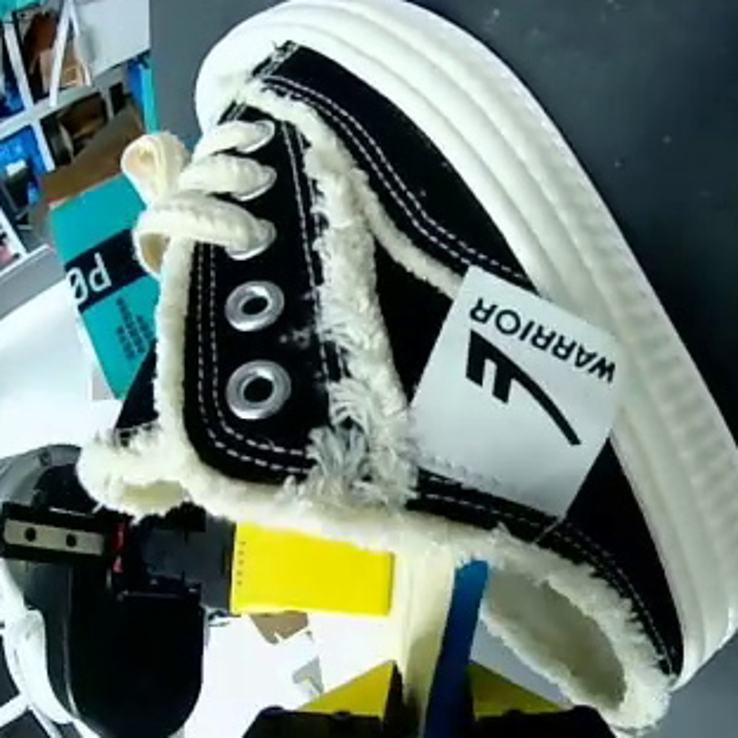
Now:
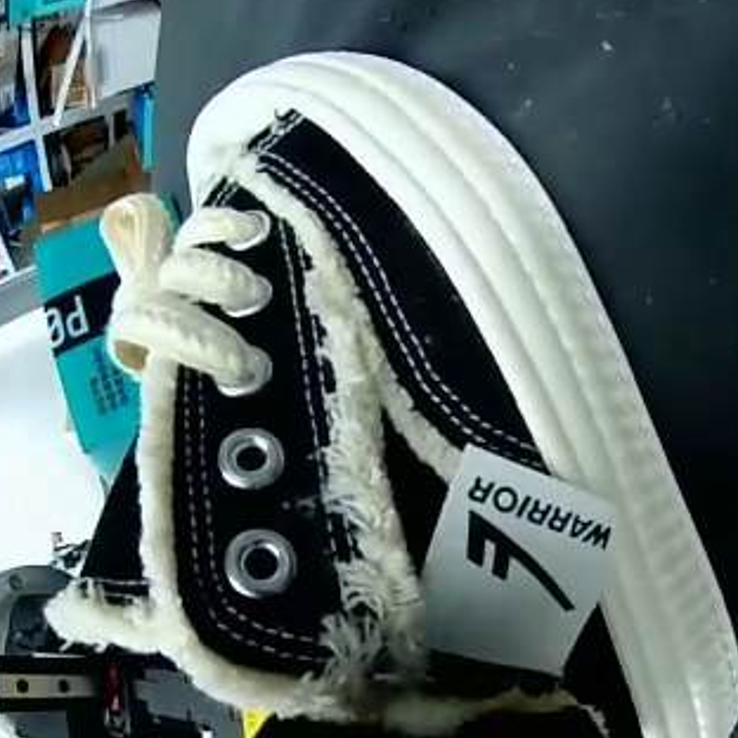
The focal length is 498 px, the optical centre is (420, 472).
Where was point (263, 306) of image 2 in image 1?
[268, 188]
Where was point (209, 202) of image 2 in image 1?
[221, 121]
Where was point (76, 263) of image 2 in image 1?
[91, 228]
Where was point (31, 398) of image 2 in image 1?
[57, 371]
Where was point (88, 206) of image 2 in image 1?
[95, 179]
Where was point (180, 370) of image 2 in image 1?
[196, 246]
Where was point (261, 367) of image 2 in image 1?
[265, 234]
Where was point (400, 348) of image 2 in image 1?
[398, 203]
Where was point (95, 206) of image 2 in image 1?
[101, 177]
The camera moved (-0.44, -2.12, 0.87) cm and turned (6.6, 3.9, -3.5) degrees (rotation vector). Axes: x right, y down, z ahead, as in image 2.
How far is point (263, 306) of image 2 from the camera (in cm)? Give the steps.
In image 1: (268, 188)
Lens distortion: too large to triangulate
Depth by eye ~ 9.3 cm
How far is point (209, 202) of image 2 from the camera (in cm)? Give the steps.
In image 1: (221, 121)
Lens distortion: too large to triangulate
Depth by eye ~ 10.6 cm
